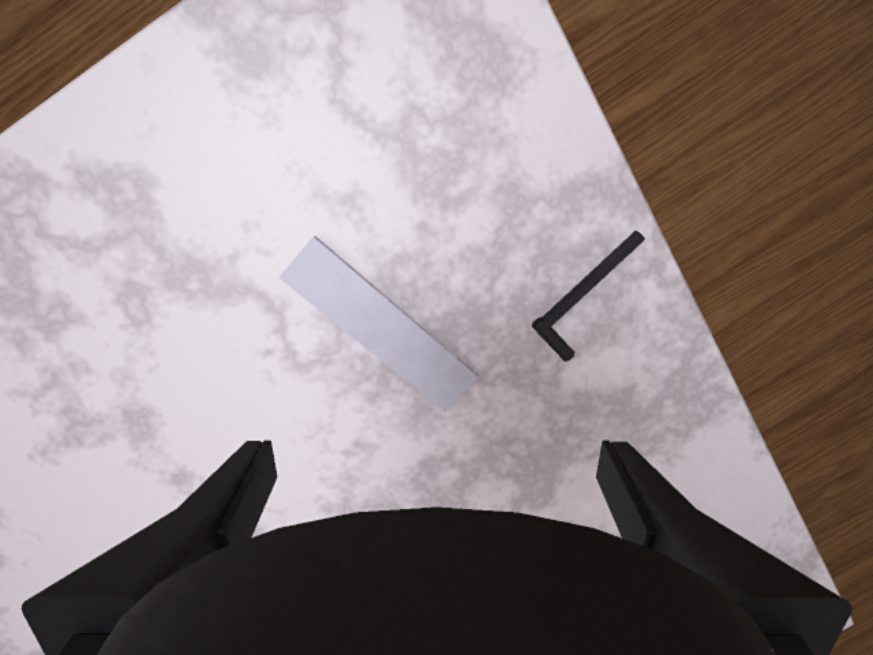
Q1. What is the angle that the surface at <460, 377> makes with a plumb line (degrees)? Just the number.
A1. 90

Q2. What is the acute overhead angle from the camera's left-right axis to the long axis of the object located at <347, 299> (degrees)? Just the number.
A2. 42

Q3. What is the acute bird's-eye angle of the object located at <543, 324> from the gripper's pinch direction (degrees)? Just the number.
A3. 44

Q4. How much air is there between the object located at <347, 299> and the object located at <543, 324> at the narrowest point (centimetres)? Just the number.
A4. 4.3

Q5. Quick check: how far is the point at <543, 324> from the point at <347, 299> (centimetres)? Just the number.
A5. 11.4

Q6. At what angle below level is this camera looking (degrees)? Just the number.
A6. 74

